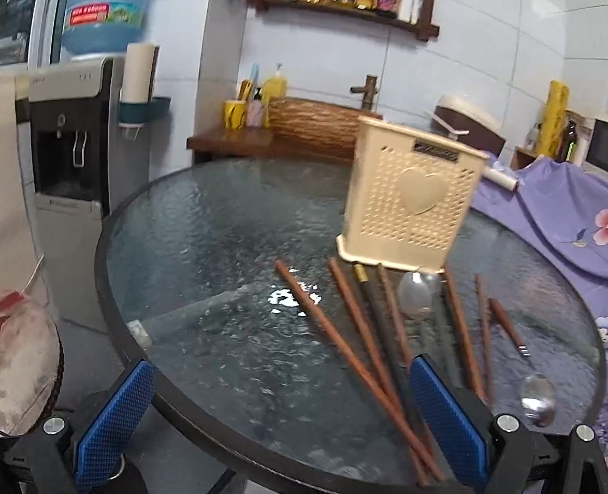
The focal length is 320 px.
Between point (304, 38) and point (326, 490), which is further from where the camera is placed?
point (304, 38)

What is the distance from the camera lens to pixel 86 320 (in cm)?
99.6

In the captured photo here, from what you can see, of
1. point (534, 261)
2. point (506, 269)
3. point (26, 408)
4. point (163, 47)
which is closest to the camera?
point (26, 408)

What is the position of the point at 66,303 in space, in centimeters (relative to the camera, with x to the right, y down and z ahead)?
(-91.7, 20.7, 96.3)

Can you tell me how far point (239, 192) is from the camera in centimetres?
50.5

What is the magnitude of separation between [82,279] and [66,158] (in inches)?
16.67

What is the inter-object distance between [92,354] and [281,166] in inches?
37.25

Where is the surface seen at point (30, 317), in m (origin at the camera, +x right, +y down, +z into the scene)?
(-0.365, 0.089, 0.300)

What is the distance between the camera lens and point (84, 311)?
0.97m

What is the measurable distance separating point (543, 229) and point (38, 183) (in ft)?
5.07

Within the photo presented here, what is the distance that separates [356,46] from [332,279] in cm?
118.8

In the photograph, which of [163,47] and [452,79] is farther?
[452,79]

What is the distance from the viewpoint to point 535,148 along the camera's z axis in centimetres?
109.6

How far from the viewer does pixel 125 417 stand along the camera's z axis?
0.08m

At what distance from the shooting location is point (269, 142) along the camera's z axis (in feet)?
3.06

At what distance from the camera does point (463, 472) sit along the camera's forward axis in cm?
6.0

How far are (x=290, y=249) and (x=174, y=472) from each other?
75.2 cm

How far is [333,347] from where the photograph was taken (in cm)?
23.5

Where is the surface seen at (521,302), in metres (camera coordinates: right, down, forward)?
(0.296, 0.068, 0.351)

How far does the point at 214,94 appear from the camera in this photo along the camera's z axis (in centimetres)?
101.9

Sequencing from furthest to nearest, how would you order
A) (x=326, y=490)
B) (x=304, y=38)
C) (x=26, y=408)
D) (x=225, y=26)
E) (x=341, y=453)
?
1. (x=304, y=38)
2. (x=225, y=26)
3. (x=26, y=408)
4. (x=341, y=453)
5. (x=326, y=490)

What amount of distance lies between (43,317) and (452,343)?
49.4 cm
